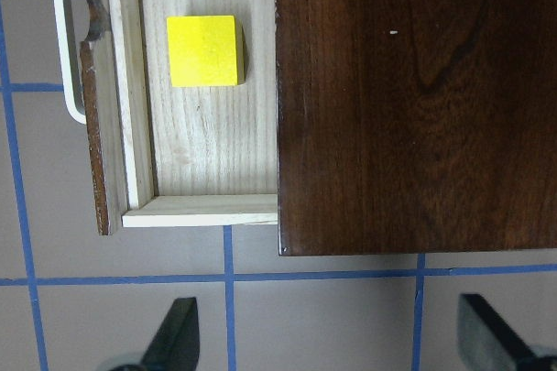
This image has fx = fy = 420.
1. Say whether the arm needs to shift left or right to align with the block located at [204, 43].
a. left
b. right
a
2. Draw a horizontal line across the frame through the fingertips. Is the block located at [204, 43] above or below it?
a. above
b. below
a
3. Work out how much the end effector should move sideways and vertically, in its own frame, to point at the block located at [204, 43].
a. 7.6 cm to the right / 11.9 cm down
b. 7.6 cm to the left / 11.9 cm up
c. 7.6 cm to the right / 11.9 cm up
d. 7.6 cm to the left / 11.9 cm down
b
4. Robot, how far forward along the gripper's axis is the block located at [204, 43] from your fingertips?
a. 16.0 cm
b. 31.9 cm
a
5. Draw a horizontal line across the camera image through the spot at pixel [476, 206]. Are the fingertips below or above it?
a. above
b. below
b
